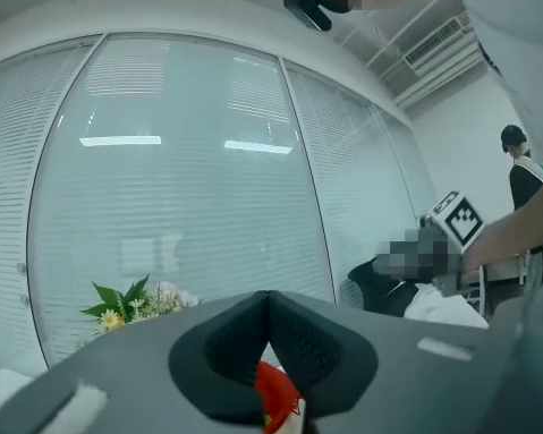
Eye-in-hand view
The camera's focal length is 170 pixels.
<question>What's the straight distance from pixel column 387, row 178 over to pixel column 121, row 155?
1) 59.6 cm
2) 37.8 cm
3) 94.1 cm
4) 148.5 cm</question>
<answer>4</answer>
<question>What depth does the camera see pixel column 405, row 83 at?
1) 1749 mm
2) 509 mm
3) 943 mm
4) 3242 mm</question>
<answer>1</answer>
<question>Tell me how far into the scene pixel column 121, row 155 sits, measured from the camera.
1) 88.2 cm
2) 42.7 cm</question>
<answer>2</answer>
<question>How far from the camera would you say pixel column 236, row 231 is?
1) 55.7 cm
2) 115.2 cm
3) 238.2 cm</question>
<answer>1</answer>
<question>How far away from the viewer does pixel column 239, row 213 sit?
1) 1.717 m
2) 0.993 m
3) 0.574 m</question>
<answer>3</answer>
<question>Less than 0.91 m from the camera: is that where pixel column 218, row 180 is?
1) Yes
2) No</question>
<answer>1</answer>
